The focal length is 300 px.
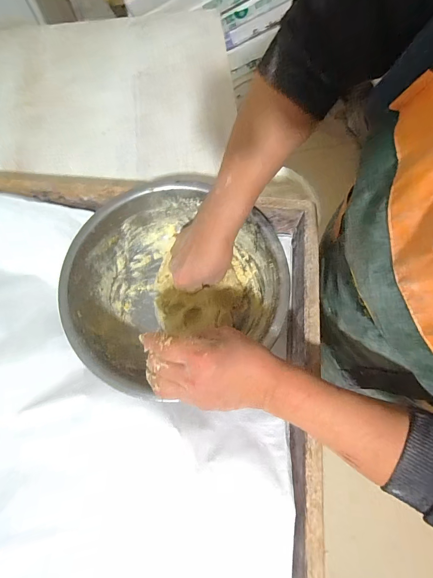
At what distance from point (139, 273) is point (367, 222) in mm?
317

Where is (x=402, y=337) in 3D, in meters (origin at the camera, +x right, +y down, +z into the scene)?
(0.133, 0.035, 0.212)

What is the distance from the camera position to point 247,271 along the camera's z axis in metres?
0.426

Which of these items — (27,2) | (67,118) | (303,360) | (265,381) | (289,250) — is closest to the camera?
(265,381)

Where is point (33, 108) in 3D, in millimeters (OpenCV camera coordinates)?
(-332, -327, 539)

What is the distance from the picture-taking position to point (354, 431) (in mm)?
247

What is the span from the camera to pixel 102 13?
1200 mm

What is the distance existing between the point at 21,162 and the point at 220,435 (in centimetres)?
53.5

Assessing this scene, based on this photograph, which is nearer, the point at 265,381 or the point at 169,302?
the point at 265,381

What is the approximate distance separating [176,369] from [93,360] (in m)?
0.107

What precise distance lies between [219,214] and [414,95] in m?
0.187

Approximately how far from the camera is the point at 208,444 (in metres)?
0.339

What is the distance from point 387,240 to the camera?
20.5 cm

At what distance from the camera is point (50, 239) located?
0.422 meters

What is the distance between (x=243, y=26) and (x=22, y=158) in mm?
937

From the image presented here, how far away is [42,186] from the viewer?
414mm

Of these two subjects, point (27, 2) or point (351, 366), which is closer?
point (351, 366)

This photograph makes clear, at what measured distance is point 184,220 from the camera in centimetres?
43.6

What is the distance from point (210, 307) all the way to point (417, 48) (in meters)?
0.294

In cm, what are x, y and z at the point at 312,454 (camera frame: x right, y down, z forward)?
(9.9, 17.1, 30.7)

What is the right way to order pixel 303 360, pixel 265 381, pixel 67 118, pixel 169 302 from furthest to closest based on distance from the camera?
pixel 67 118, pixel 169 302, pixel 303 360, pixel 265 381

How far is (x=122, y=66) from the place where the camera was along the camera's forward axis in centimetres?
57.7
